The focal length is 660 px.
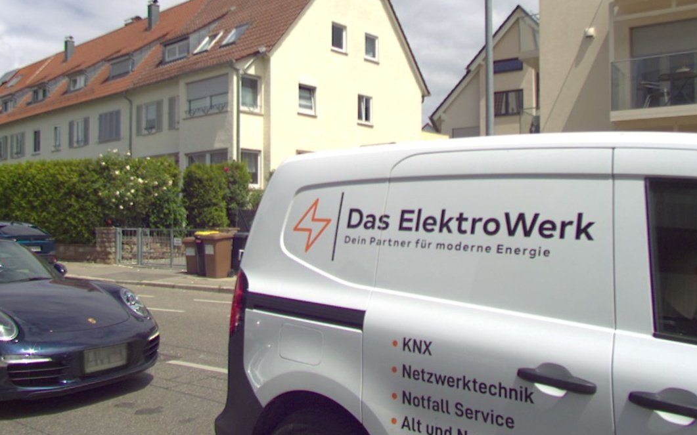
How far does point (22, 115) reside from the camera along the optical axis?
41095 mm

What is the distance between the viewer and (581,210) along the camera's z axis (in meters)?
2.29

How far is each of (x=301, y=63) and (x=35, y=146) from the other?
22.1m

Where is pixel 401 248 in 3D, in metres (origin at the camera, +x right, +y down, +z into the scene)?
(0.20, 0.12, 2.63)

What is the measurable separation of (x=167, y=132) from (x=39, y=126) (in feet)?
45.9

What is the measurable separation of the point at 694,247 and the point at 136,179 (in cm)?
1949

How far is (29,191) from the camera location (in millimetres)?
21969

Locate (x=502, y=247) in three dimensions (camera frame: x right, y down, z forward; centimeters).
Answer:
(55, 10, 240)

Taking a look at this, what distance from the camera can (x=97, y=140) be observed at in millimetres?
34694

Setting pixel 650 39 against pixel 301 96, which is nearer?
pixel 650 39

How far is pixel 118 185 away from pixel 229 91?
7114 mm

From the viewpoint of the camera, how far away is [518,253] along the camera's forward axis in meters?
2.35

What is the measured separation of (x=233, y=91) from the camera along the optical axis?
24.9 meters

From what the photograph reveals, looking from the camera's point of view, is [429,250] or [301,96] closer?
[429,250]

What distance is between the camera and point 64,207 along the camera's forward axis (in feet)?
67.6

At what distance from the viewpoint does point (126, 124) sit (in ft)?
107

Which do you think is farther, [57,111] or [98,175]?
[57,111]

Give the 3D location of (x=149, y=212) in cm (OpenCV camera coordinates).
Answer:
(-635, -15, 2049)

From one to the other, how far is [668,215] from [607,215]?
176 millimetres

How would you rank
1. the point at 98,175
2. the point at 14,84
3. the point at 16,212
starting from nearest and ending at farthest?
1. the point at 98,175
2. the point at 16,212
3. the point at 14,84

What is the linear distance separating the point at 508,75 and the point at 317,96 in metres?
14.3

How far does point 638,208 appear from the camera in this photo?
2.18m

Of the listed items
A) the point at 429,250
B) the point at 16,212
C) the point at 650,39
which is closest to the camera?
the point at 429,250
